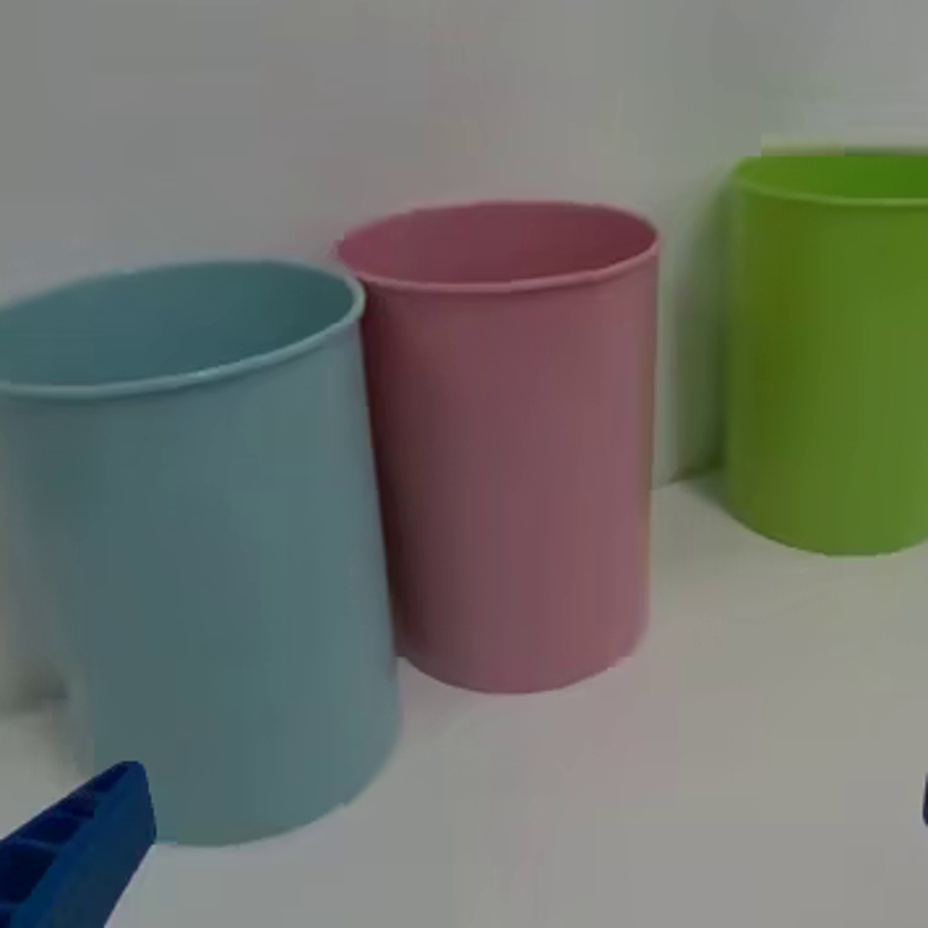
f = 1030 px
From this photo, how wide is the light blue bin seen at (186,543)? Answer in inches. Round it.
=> 6 inches
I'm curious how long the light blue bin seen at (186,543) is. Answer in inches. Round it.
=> 10 inches
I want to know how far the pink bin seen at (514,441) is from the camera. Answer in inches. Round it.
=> 19 inches
